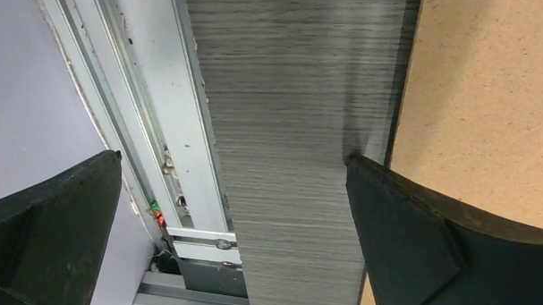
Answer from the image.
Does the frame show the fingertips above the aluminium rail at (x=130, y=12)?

No.

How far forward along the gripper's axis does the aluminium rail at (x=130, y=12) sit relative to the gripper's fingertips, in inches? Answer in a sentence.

The forward distance from the fingertips along the approach axis to the aluminium rail at (x=130, y=12) is 1.5 in.

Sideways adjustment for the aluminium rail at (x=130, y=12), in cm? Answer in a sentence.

Measured left/right from the fingertips, the aluminium rail at (x=130, y=12) sits 3.8 cm left.

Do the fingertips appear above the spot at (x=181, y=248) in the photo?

Yes.

